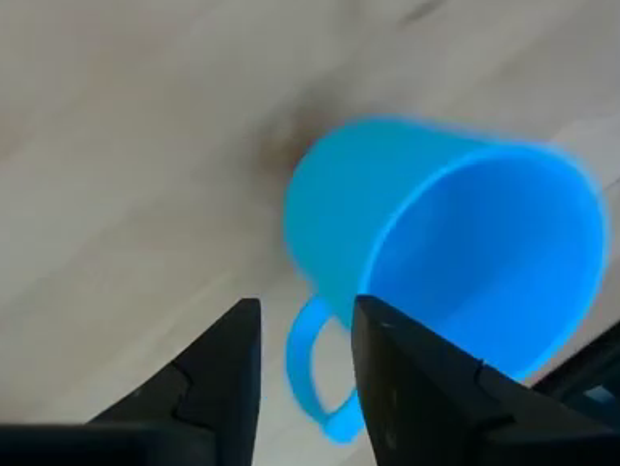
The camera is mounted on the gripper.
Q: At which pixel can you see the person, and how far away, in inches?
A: not in this picture
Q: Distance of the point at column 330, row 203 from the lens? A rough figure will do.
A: 7 inches
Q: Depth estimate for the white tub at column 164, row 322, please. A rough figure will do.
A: white tub not visible
